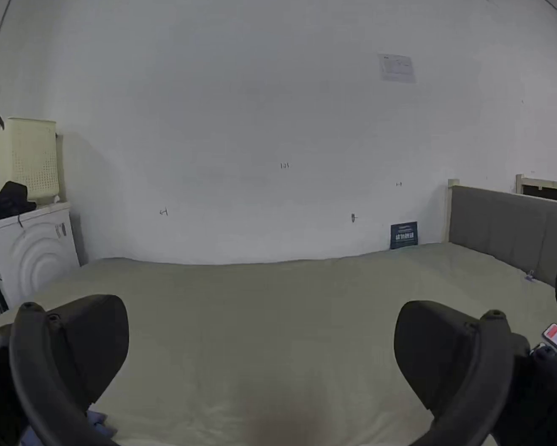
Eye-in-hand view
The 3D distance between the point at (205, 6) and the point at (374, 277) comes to 158.0 cm.
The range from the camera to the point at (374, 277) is 89.9 cm.
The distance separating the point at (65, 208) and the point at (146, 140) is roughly 62.4 cm.
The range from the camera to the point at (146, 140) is 105.9 cm.
